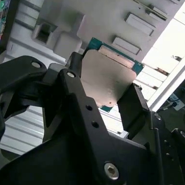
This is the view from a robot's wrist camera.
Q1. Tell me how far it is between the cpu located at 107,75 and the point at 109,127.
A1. 0.369m.

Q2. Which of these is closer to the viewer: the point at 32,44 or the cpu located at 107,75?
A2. The cpu located at 107,75.

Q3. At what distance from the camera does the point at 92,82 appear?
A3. 0.152m.

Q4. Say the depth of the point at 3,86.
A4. 0.081m.

